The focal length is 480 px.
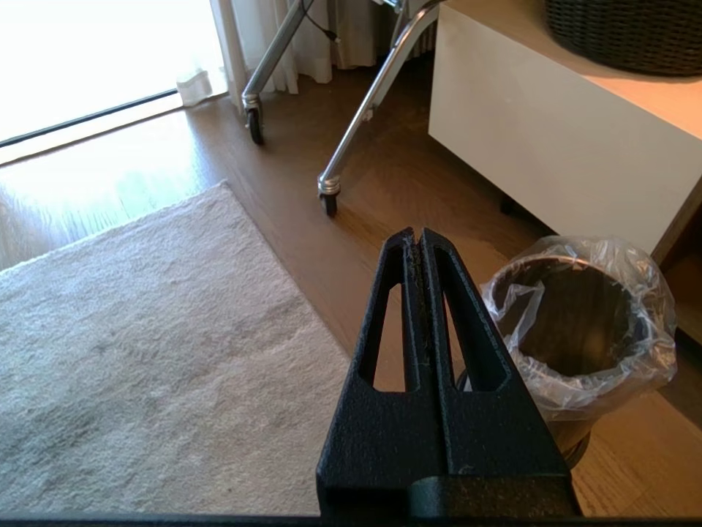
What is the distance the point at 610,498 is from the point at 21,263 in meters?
1.265

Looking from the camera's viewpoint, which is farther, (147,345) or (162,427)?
(147,345)

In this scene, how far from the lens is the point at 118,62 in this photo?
5.058 ft

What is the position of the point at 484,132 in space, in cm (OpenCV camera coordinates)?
(28.4, -27.5, 99.2)

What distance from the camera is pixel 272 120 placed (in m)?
1.456

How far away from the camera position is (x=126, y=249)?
43.82 inches

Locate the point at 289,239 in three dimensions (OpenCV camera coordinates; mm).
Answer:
(-140, -53, 1114)

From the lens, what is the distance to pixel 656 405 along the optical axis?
79.4cm

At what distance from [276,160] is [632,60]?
88.2 cm

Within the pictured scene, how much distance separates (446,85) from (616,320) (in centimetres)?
64.2

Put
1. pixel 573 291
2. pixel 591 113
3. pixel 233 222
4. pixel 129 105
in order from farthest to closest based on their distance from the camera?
pixel 129 105, pixel 233 222, pixel 591 113, pixel 573 291

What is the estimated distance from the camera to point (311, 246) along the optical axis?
1.096 metres

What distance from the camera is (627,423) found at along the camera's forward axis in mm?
780

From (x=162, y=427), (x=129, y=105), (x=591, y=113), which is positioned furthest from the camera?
(x=129, y=105)

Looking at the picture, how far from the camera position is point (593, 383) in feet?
1.584

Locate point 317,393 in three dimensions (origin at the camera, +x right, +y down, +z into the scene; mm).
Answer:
(-58, 234, 851)

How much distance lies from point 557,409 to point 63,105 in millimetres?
1652

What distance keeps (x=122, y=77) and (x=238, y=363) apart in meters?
1.156

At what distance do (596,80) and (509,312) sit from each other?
0.421m

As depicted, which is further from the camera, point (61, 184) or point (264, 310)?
point (61, 184)

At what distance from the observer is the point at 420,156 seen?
1.304m

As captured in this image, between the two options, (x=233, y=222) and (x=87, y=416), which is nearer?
(x=87, y=416)

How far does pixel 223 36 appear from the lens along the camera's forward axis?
1343 mm
